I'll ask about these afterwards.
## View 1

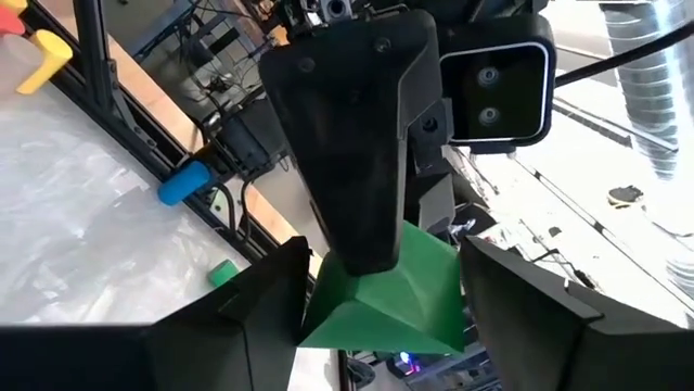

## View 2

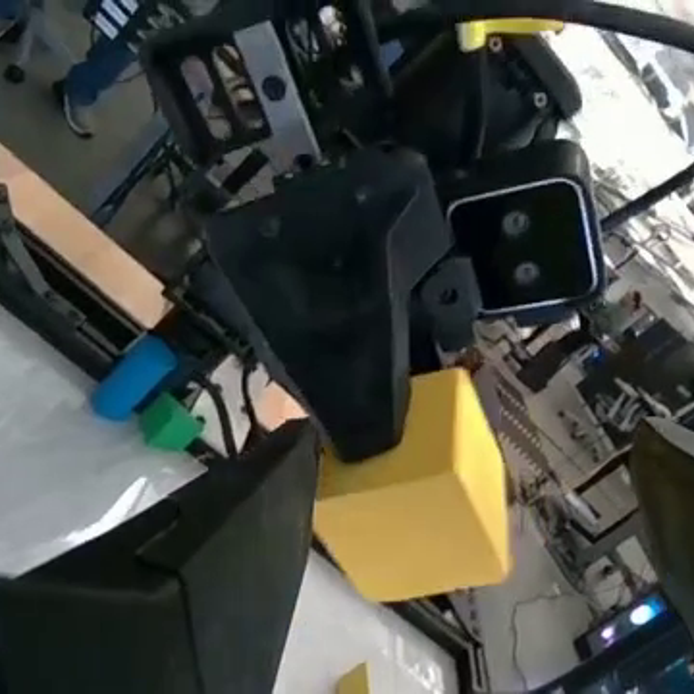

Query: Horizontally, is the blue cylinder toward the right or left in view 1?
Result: left
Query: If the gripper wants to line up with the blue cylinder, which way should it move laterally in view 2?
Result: left
